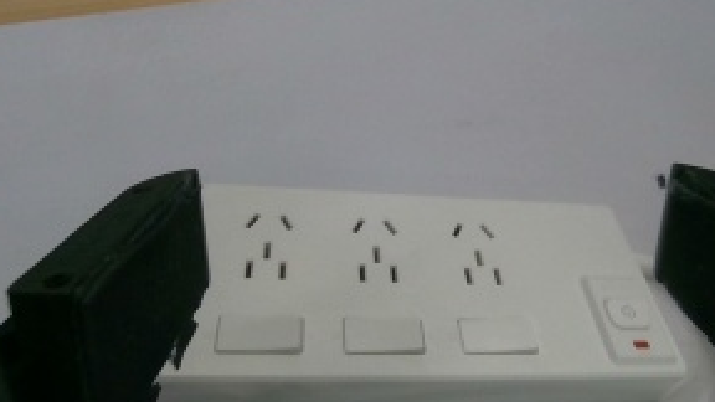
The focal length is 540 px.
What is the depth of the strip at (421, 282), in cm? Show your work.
Actual span ≈ 8.7 cm
Edge pixels: (420, 196), (423, 399)
Span in the image = √((423 - 420)² + (399 - 196)²) = 203 px
Depth = focal length × actual span / span in the image = 540 × 8.7 / 203 = 23.1 cm
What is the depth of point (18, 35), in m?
0.318
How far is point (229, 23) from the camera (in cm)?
36.2
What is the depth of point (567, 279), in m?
0.228
